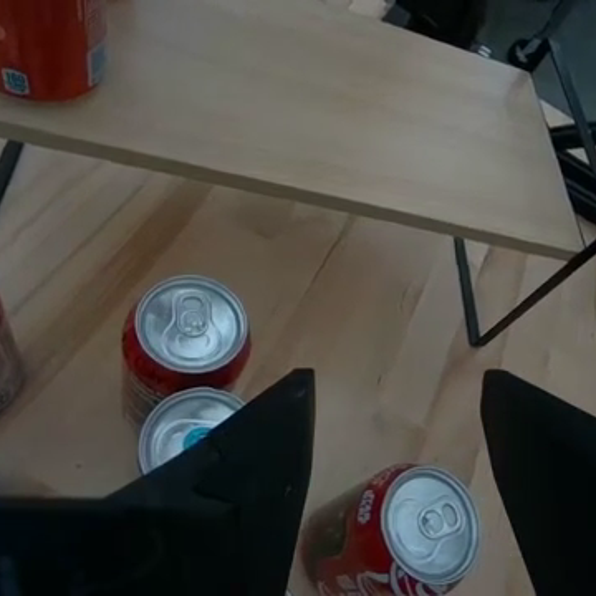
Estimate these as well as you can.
Were the photo reflected across its vertical midline, where would the orange can at 30,40 end up, right or left?
Right.
As the wrist camera sees it, which direction, right or left, brings the gripper toward contact with the orange can at 30,40?
Left.
If the red Coca-Cola can at 186,336 gets towed away from the middle of the image, which side goes last, right or left?
Right.
Would a gripper entering from the right border of the photo reach the red Coca-Cola can at 186,336 sooner than one entering from the left border?
No.
